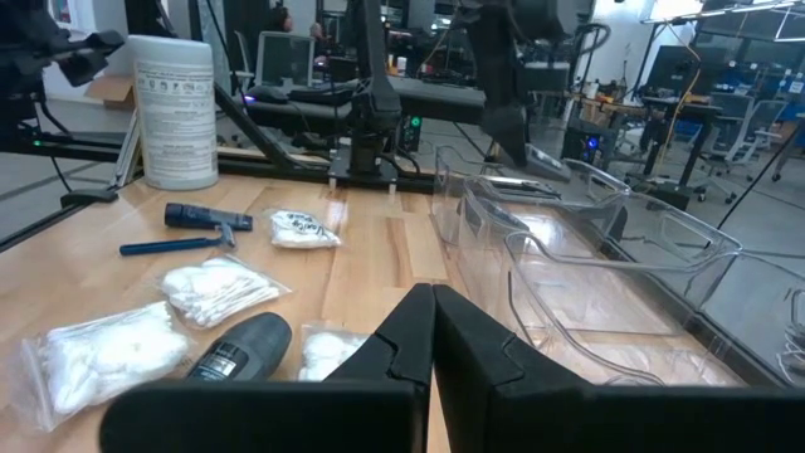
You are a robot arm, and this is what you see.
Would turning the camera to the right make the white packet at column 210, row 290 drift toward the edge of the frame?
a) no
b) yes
b

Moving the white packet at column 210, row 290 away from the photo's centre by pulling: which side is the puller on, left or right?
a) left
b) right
a

